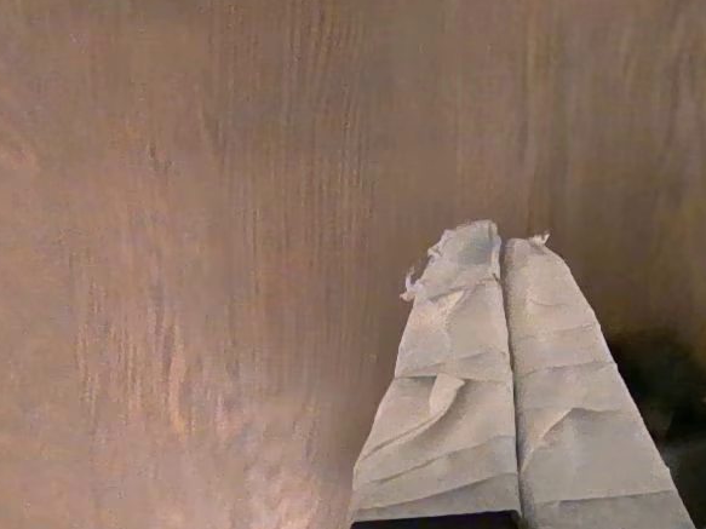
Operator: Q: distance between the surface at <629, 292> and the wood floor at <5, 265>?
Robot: It's about 21.2 in.
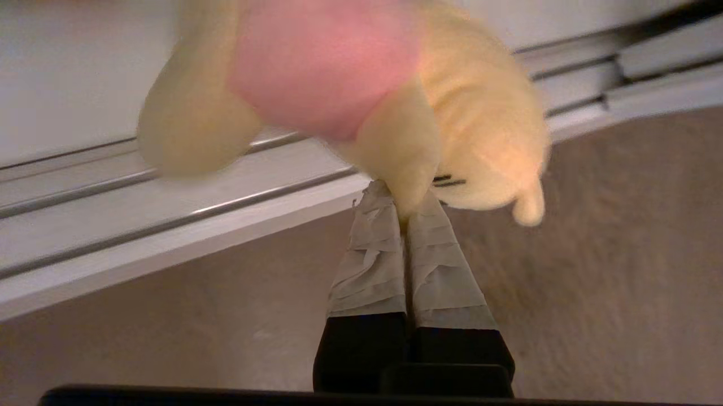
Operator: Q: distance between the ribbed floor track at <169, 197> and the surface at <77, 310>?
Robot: It's about 5.7 in.
